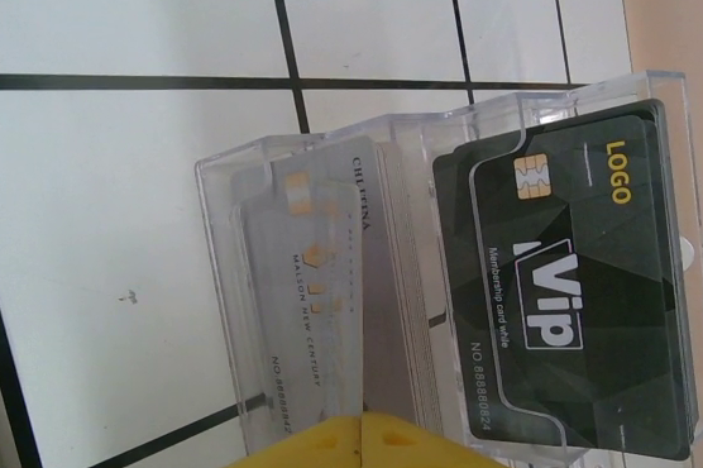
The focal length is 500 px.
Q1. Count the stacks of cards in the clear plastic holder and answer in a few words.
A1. Two stacks

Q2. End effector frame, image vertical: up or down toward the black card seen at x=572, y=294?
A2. up

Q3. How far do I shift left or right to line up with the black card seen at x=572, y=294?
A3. right by 4.9 centimetres

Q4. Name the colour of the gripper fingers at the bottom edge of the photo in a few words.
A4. Yellow

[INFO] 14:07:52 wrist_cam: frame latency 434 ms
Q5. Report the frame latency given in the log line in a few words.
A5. 434 ms

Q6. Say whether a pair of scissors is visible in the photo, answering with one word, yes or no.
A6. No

